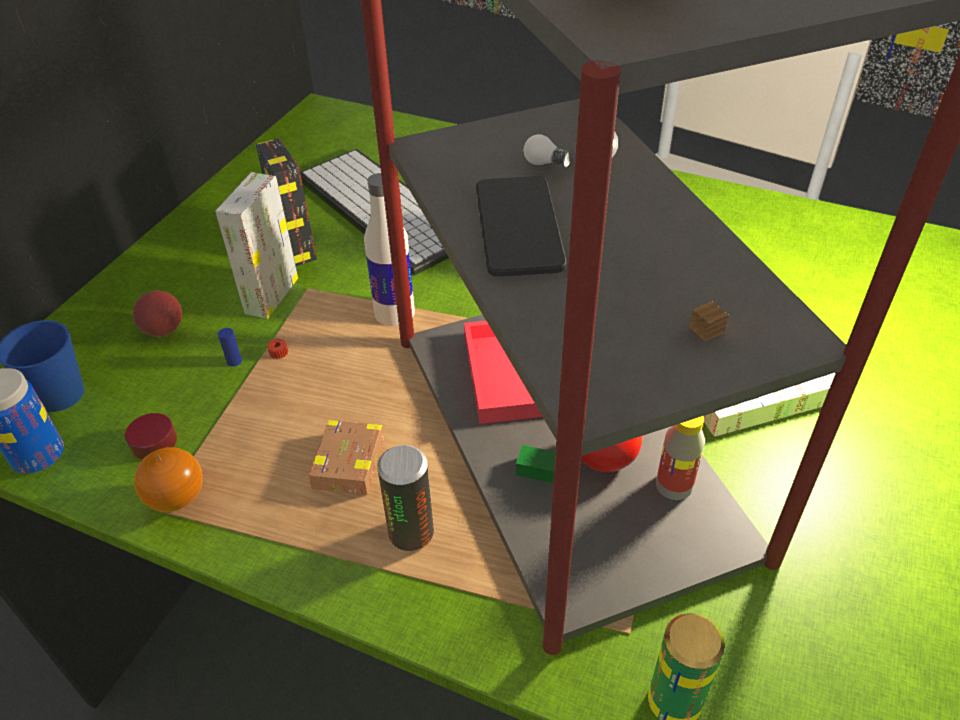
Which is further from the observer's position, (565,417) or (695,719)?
(695,719)

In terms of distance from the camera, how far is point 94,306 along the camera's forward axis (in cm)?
130.7

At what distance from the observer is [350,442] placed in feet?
3.508

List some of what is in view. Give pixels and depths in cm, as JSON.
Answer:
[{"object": "can", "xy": [685, 667], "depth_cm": 75.4}, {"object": "cube", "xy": [708, 321], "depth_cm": 73.8}]

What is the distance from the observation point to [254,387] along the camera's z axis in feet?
3.860

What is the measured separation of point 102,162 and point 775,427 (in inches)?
41.33

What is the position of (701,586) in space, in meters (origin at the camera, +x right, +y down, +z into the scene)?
(0.243, 0.248, 0.942)

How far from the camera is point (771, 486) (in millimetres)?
1045

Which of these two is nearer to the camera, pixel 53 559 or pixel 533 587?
pixel 533 587

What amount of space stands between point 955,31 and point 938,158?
2.906 metres

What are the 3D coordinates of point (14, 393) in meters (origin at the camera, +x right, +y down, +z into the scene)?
(-0.542, 0.039, 1.001)

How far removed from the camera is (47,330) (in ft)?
3.760

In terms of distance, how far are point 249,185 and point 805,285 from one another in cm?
83.4

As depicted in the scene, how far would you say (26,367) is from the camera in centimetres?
107.8

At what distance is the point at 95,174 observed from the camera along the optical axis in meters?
1.301

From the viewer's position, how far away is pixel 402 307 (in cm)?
117.1

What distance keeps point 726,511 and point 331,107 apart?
115.7 centimetres

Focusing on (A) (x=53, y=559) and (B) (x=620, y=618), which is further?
(A) (x=53, y=559)
